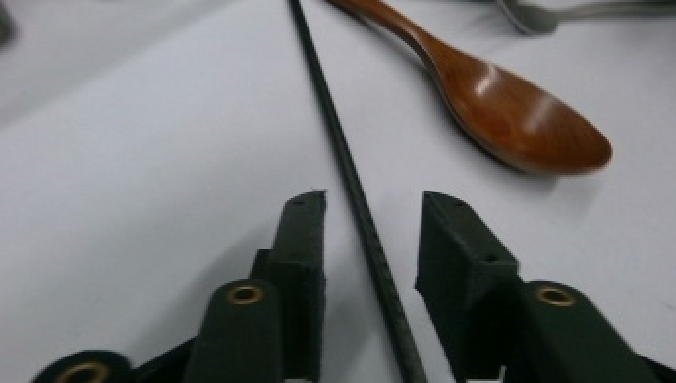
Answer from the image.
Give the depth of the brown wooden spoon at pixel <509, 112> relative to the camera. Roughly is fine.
0.16m.

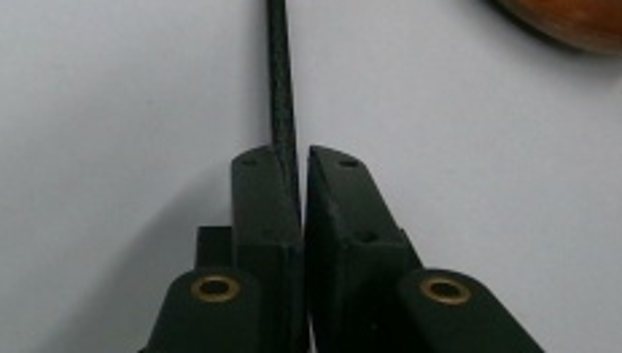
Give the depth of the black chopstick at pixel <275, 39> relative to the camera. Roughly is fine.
0.14m.

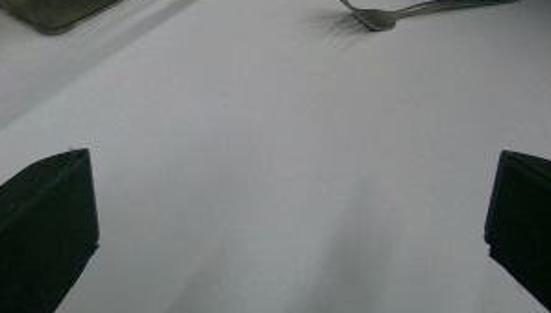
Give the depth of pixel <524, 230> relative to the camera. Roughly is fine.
0.08m.

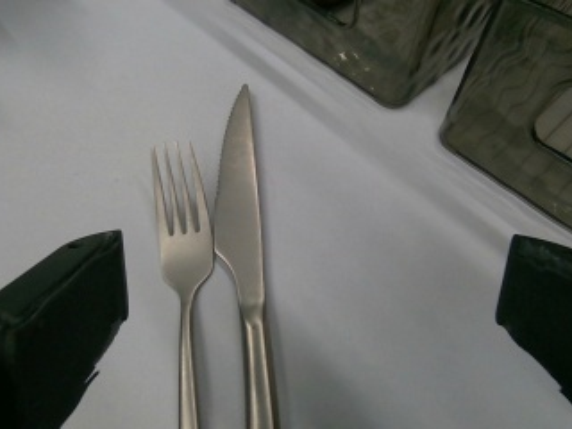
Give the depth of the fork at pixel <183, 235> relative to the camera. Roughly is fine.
0.17m.

